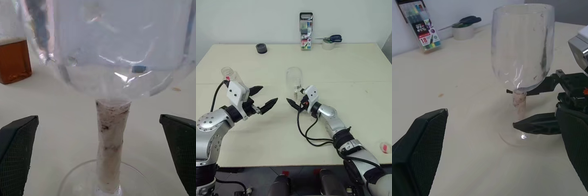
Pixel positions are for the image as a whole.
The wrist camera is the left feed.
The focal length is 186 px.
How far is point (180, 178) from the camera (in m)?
0.082
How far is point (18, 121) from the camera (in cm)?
8.6
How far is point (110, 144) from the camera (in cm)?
9.2
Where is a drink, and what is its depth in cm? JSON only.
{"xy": [9, 61], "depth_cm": 28.2}
